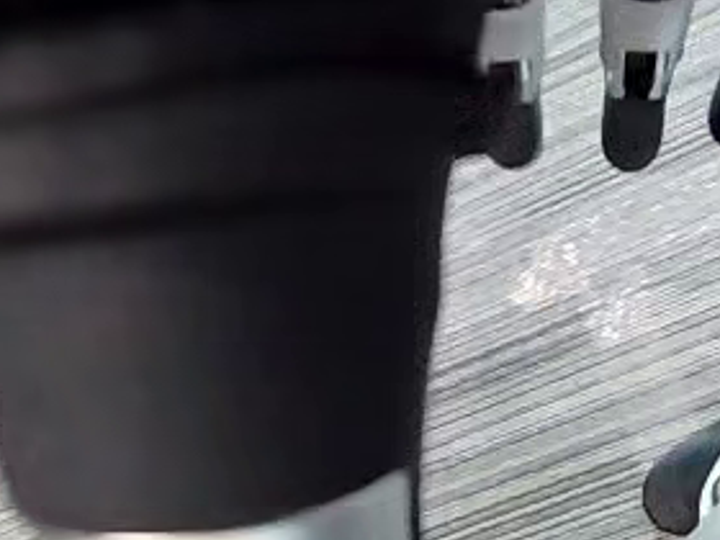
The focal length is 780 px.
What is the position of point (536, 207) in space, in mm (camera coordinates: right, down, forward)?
(148, -54, 648)

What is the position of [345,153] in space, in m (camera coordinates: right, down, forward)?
(-0.001, -0.007, 0.049)

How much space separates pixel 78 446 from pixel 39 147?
0.018 meters

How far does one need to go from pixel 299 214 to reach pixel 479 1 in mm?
25

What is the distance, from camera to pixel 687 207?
58.3 centimetres

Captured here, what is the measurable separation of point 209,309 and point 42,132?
0.042 feet

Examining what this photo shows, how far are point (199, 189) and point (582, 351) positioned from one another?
23.18 inches

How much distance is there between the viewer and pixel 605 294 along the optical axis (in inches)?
23.65

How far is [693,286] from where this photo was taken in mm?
567

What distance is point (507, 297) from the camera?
64.3 cm

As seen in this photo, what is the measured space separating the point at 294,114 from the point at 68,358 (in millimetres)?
20

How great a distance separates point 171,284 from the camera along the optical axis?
4.7 cm

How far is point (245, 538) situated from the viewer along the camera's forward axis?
0.161ft

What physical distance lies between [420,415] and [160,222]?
2.5 centimetres

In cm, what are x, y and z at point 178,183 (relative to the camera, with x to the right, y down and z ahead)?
(-1.0, -0.5, 4.6)

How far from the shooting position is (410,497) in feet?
0.209

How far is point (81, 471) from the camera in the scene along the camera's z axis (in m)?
0.052

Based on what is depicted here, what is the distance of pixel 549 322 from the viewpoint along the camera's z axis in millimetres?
620
